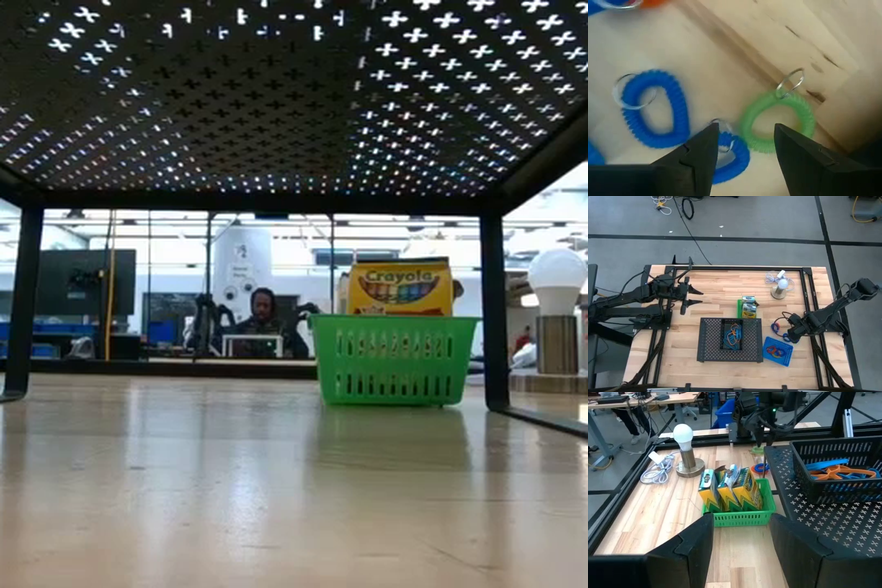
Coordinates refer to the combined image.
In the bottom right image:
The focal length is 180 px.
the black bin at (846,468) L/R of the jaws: Right.
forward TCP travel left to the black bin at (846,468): 7.0 inches.
